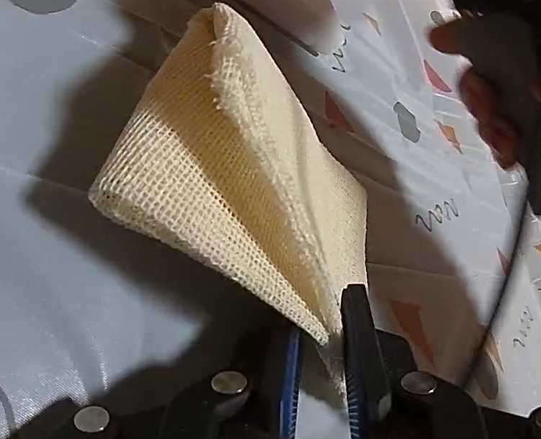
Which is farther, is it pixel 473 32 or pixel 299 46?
pixel 299 46

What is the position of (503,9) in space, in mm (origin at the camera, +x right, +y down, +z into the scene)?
(70, -64, 111)

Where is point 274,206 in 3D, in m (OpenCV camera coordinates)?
(0.001, -0.003, 0.099)

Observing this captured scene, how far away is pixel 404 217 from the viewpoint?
0.22m

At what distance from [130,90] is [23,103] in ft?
0.12

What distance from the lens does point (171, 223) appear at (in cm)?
8.4

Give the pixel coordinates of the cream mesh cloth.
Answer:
(250,180)

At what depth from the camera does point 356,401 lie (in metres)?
0.08

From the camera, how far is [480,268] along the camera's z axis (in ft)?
0.87

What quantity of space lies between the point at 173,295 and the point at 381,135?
0.590 ft

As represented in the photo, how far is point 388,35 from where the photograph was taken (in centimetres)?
35.5

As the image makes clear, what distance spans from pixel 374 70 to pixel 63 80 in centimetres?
23.3

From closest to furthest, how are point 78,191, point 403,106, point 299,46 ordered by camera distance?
point 78,191, point 299,46, point 403,106

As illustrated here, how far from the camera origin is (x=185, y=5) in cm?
16.7

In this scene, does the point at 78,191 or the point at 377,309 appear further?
the point at 377,309

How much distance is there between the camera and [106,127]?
115mm

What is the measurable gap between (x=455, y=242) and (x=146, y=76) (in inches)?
8.01

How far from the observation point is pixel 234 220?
96 millimetres
